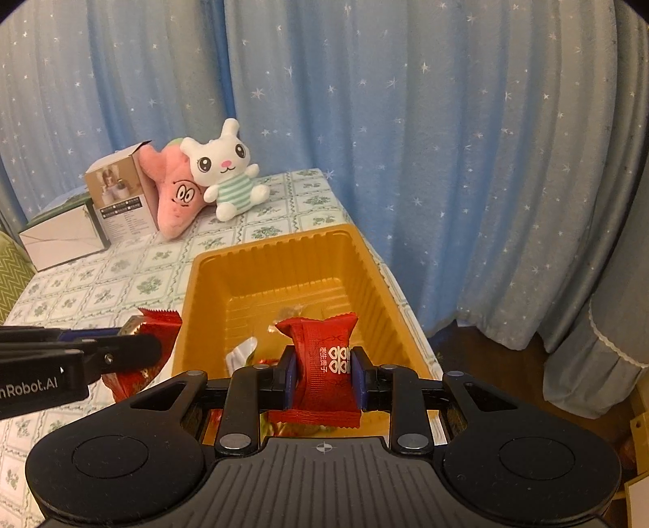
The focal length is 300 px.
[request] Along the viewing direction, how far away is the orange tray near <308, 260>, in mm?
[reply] About 392 mm.
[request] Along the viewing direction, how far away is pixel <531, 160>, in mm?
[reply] About 681 mm.
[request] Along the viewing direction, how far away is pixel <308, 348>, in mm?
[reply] About 132 mm.
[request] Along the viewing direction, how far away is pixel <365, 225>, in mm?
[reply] About 883 mm.
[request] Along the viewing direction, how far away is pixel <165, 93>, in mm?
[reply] About 629 mm.
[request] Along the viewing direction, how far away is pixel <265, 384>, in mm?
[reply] About 92 mm.
